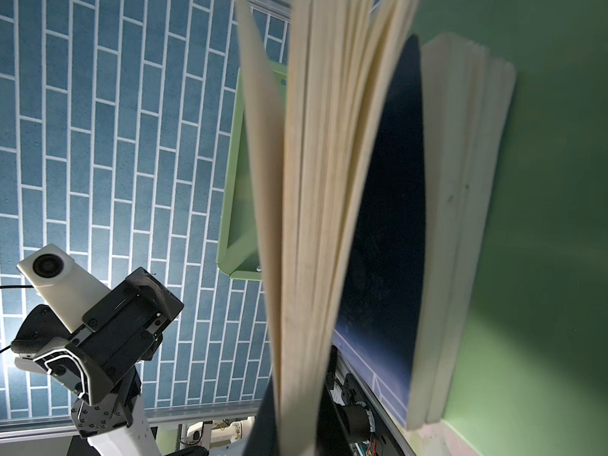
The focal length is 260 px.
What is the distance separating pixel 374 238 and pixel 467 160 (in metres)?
0.044

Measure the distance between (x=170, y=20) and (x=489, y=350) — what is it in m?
0.716

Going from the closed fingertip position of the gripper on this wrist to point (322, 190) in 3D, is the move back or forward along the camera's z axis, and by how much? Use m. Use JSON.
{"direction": "back", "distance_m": 0.035}

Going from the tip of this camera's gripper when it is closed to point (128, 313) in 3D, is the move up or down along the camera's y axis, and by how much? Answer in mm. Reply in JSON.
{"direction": "down", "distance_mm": 29}

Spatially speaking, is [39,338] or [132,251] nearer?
[39,338]

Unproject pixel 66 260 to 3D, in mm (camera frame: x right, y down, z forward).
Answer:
(-235, 30, 242)

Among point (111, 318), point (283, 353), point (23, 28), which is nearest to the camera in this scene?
point (283, 353)

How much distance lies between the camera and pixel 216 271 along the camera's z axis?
0.676 metres

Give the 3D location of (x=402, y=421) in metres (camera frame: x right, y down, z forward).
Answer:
(0.038, 0.070, 0.098)

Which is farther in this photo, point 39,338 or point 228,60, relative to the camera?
point 228,60

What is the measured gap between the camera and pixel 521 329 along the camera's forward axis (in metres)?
0.085

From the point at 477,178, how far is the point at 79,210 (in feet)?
2.351

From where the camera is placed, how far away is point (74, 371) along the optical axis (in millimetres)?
212

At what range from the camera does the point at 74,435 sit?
0.625m

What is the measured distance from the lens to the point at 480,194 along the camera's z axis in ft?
0.317

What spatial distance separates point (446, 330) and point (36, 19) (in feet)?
2.530

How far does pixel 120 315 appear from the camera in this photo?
0.249 meters

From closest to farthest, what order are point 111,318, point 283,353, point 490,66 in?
point 283,353
point 490,66
point 111,318

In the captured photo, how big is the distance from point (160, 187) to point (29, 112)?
258 mm

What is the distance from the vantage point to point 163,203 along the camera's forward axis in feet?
1.970

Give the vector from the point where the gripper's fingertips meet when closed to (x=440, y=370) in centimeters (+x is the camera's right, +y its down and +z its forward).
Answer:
(5.8, -0.3, 0.8)

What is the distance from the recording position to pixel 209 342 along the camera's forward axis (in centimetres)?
71.3

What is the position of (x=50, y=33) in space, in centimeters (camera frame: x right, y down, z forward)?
(-47.9, -34.3, 47.9)

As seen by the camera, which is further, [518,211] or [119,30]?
[119,30]

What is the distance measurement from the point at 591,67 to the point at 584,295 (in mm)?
61

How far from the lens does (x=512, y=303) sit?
0.088m

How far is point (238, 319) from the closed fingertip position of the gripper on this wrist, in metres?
0.688
